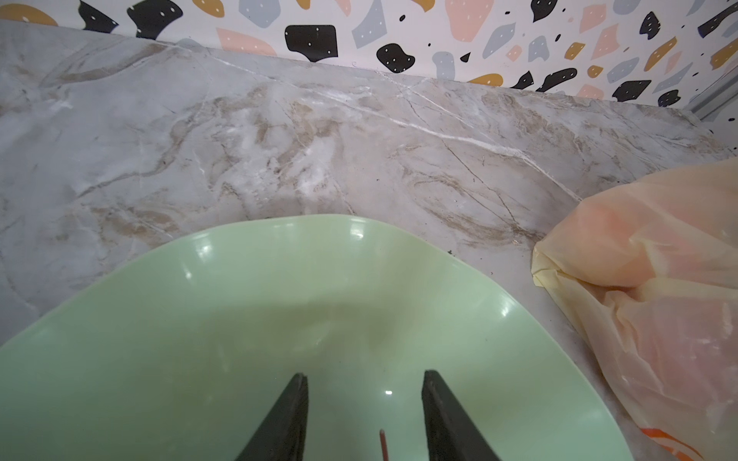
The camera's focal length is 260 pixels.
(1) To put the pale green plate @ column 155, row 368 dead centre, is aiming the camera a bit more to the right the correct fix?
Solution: no
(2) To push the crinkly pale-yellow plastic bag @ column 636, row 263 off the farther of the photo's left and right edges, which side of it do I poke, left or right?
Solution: right
